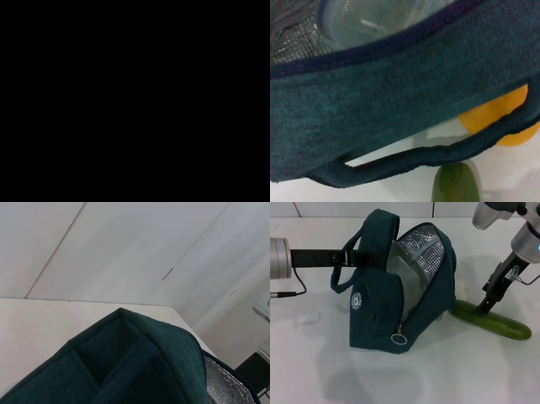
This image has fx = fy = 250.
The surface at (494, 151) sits 24 cm from the camera.
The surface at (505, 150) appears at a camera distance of 24 cm.
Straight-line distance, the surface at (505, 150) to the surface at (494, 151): 1 cm.
